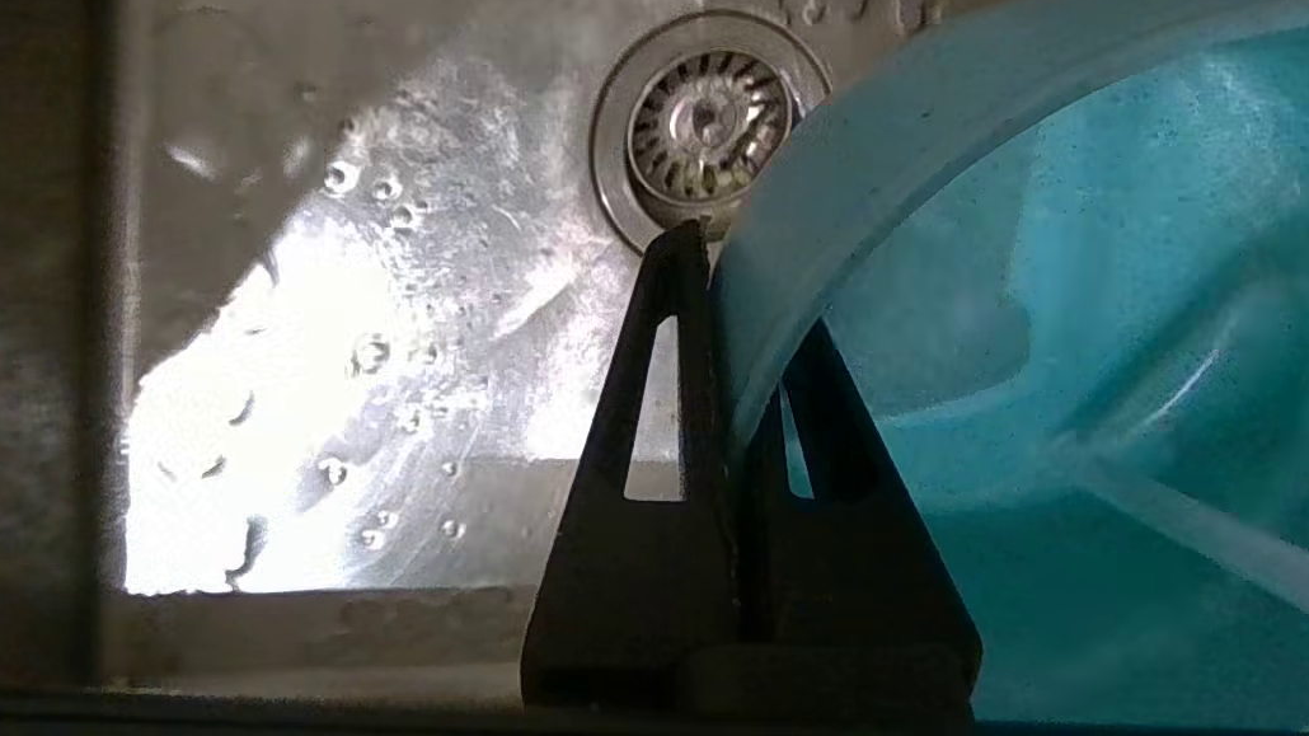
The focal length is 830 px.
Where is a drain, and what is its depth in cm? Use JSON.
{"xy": [716, 83], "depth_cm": 34.7}
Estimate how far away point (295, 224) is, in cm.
31.4
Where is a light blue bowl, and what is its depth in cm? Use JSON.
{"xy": [1101, 216], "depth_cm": 14.9}
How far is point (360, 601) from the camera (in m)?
0.36
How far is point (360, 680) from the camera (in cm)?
36.8
